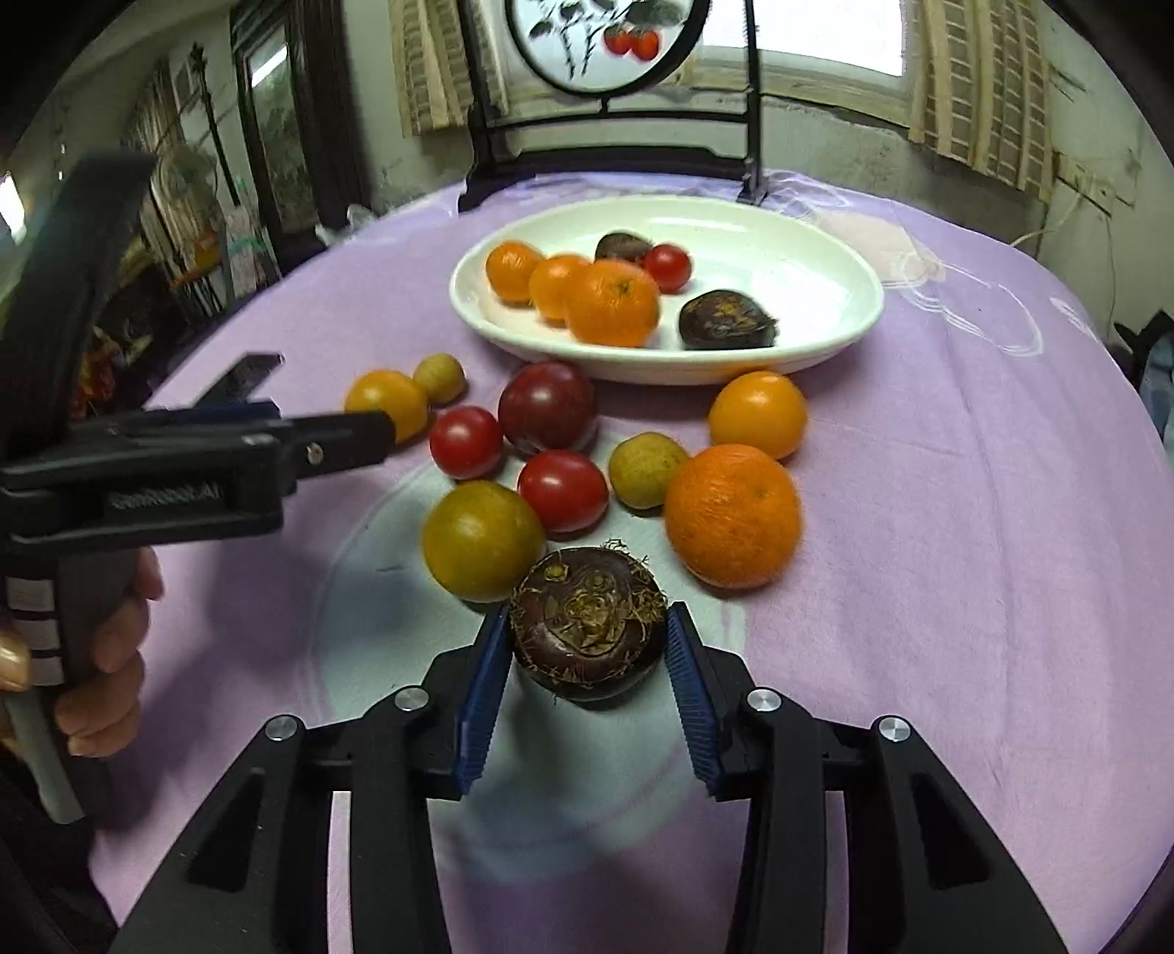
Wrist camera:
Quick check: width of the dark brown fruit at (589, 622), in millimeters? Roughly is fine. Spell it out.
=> Forty millimetres.
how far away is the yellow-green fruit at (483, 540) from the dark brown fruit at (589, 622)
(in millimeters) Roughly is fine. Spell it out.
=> Thirty-nine millimetres.
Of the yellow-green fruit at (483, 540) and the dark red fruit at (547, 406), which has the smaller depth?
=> The yellow-green fruit.
